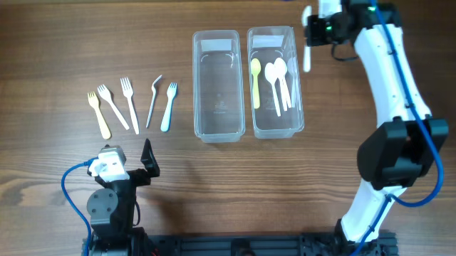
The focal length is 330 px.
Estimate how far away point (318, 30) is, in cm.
71.5
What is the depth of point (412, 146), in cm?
51.7
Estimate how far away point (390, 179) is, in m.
0.52
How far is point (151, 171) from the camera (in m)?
0.72
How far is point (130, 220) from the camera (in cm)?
65.2
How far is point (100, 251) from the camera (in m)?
0.60
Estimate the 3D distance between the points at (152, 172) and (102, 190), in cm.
14.5
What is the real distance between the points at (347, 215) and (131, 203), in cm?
44.8
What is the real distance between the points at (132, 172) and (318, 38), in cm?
50.1
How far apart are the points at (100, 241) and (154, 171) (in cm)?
17.5
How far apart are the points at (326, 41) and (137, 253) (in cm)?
59.5
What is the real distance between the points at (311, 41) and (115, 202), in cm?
52.6
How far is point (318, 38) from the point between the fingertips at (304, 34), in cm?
10.4
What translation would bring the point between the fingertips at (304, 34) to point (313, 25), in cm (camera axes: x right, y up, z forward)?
-0.4, -1.1, -10.4
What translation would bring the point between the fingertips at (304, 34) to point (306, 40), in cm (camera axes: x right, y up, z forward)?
-1.9, -4.0, -9.5
